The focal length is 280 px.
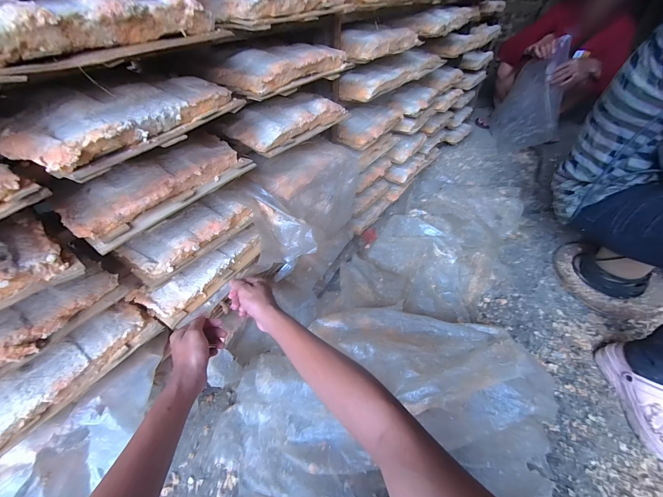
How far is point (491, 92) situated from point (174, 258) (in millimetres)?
2227

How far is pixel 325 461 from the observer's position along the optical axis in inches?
21.61

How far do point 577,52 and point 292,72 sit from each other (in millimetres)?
1921

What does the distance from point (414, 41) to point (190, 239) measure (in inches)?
27.13

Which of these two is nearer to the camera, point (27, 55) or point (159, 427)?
point (27, 55)

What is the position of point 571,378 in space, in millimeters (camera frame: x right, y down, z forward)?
(591, 319, 688)

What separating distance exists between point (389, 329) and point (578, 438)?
460 millimetres

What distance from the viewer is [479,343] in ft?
1.964

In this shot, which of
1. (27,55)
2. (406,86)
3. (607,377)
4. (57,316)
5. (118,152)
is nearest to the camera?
(27,55)

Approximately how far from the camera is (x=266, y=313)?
416mm

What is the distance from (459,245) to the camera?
92.6 centimetres

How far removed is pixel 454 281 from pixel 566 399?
36.4 centimetres

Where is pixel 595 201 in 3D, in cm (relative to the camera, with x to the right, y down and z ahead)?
(60.8, -10.7, 64.3)

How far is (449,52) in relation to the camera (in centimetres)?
93.2

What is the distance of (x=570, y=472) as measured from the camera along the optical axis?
562mm

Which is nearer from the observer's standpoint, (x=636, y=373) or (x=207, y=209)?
(x=207, y=209)

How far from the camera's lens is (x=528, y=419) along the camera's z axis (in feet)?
1.765

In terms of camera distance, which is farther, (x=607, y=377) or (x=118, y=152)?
(x=607, y=377)

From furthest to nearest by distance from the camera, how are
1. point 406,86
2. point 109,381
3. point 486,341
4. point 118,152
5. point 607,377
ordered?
point 406,86
point 607,377
point 486,341
point 109,381
point 118,152

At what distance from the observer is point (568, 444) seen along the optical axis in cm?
59.2

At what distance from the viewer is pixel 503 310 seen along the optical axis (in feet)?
2.707

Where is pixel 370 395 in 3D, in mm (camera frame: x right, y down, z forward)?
(39, 146, 277)

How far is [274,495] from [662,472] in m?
0.789
